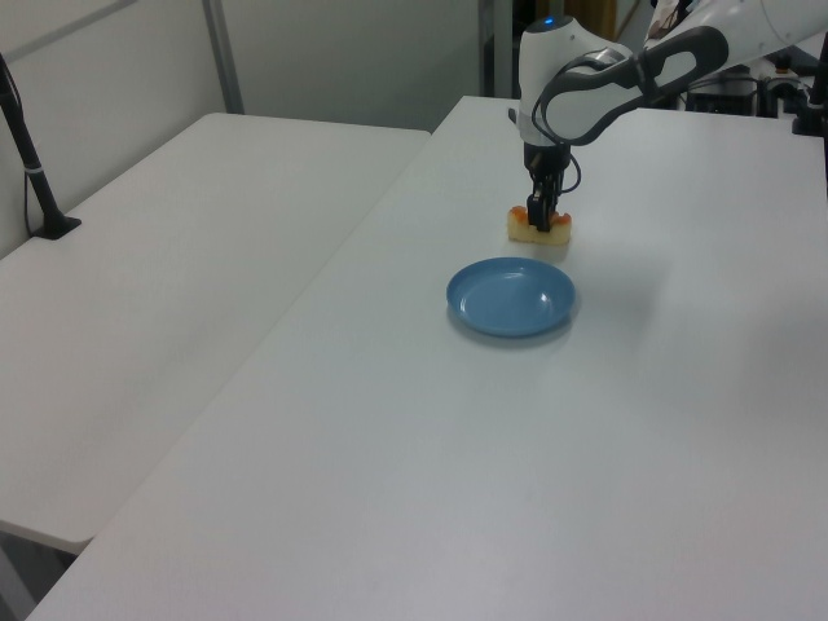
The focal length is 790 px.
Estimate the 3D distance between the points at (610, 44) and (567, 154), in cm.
18.9
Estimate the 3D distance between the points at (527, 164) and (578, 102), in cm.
23.1
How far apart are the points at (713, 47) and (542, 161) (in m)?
0.348
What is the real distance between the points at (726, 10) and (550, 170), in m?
0.376
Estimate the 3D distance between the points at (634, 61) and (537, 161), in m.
0.279
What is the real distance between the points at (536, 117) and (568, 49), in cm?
11.1
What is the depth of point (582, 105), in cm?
105.1
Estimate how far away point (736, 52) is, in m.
0.959
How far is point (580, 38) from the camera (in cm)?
112.0
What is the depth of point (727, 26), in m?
0.945
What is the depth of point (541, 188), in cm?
127.6
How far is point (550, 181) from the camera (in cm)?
129.2
